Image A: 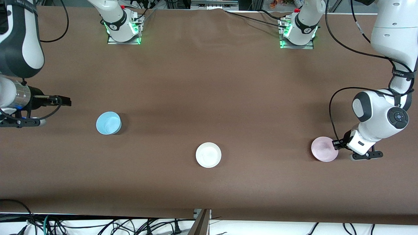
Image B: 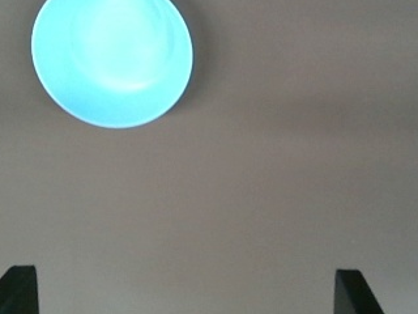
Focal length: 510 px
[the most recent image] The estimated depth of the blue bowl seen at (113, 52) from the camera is 419 mm.
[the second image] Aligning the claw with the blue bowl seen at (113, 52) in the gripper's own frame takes 79 mm left and 66 mm up.
